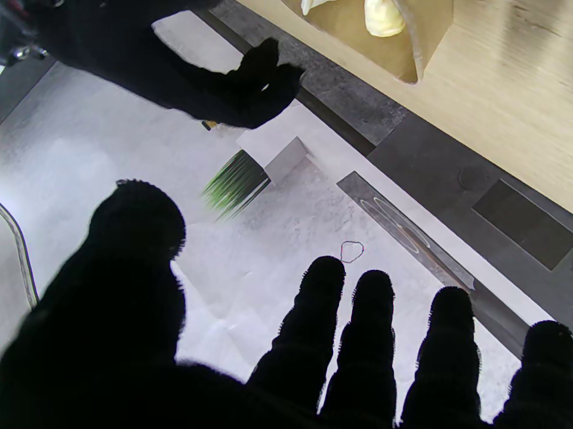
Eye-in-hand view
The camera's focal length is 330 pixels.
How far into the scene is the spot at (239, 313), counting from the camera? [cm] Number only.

50.5

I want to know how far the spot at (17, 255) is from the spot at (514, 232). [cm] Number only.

93.3

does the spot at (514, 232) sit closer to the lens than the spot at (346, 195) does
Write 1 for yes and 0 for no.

1

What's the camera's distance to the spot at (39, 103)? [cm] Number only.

84.4

